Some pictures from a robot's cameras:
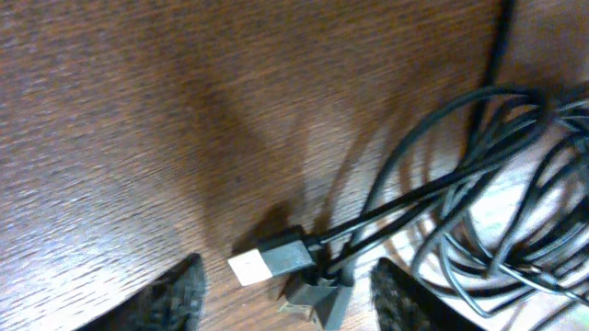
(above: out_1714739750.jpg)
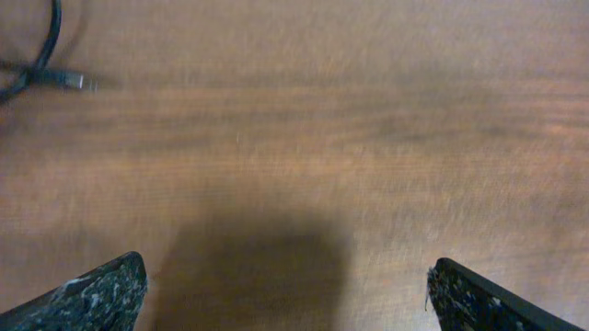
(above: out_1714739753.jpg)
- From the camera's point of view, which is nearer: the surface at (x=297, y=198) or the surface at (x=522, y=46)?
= surface at (x=297, y=198)
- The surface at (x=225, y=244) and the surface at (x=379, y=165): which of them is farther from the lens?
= surface at (x=379, y=165)
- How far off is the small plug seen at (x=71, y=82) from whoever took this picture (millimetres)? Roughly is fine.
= 133
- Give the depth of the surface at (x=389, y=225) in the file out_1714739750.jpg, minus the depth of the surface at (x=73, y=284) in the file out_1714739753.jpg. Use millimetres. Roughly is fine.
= 33
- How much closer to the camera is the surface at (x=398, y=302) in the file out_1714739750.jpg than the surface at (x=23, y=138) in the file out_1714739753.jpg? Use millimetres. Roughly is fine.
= 44
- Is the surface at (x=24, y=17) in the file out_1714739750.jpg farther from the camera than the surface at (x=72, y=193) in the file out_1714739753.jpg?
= No
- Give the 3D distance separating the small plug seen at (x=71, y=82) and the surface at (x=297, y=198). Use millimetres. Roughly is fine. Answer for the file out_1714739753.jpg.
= 114
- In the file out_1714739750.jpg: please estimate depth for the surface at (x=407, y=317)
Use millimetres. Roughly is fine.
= 72
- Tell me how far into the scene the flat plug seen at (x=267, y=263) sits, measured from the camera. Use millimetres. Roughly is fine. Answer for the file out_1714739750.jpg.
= 105
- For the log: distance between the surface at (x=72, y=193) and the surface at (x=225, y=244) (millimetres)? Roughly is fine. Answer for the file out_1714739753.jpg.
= 63
